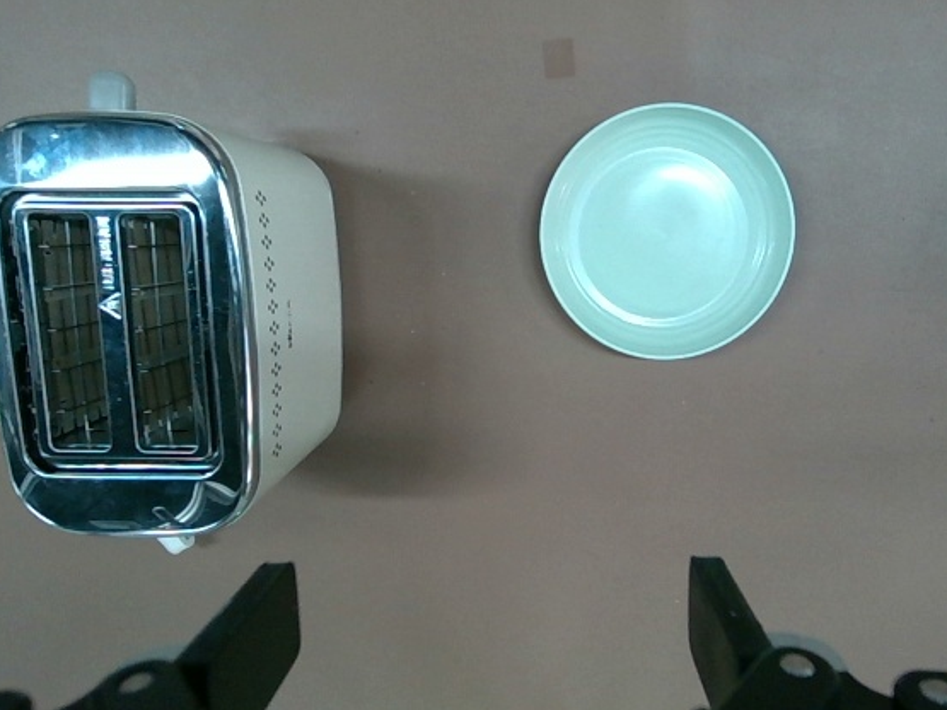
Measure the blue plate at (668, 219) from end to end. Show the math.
Real size: about 19.9 cm
Opposite edges: (667, 104), (667, 359)
Size in the image = 359 - 104 = 255 px
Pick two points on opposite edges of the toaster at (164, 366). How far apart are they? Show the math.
Real size: about 25.3 cm
Opposite edges: (164, 115), (164, 543)
Size in the image = 543 - 115 = 428 px
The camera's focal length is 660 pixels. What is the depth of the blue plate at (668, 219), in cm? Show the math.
Distance = focal length * real size / size in the image = 660 * 19.9 / 255 = 51.5 cm
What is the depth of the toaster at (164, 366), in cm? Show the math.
Distance = focal length * real size / size in the image = 660 * 25.3 / 428 = 39.0 cm
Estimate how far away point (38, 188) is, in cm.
36.1
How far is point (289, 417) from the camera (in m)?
0.435
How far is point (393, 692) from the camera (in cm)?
60.5
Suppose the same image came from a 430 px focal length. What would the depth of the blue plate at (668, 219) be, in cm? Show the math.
Distance = focal length * real size / size in the image = 430 * 19.9 / 255 = 33.6 cm
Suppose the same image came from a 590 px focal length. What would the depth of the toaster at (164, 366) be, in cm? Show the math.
Distance = focal length * real size / size in the image = 590 * 25.3 / 428 = 34.9 cm
